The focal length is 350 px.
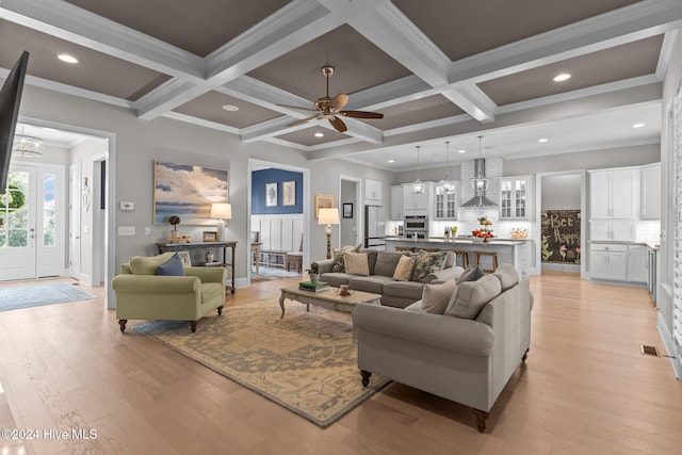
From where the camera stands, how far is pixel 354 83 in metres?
4.40

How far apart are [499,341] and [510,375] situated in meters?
0.62

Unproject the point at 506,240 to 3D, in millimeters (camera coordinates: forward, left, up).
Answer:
(8391, -3941, -304)

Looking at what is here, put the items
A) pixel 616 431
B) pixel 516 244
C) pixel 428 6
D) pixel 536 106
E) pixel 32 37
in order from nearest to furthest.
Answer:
1. pixel 616 431
2. pixel 428 6
3. pixel 32 37
4. pixel 536 106
5. pixel 516 244

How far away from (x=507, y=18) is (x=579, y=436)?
3137mm

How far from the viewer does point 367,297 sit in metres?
3.93

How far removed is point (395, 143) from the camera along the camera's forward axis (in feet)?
21.5

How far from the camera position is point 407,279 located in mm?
4824

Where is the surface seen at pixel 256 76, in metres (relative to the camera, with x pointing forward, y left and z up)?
(4.22, 1.01, 1.81)

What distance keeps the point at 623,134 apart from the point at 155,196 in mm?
8544

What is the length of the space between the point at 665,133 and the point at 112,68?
6.02 metres

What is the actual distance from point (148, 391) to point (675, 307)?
429 centimetres

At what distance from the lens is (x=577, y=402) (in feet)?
8.07

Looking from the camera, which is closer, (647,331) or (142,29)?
(142,29)

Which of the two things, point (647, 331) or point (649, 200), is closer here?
point (647, 331)

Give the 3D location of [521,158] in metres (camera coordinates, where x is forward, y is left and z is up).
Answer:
(8.75, -4.48, 1.72)

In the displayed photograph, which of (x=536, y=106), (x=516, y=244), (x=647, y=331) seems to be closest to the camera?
(x=647, y=331)

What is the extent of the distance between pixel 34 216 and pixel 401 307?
7.71 m

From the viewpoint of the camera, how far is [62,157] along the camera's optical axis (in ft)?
25.0

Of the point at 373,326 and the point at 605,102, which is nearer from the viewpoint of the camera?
the point at 373,326

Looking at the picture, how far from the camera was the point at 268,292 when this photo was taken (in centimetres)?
612

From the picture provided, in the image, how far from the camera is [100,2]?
2822mm

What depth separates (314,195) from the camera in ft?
27.1
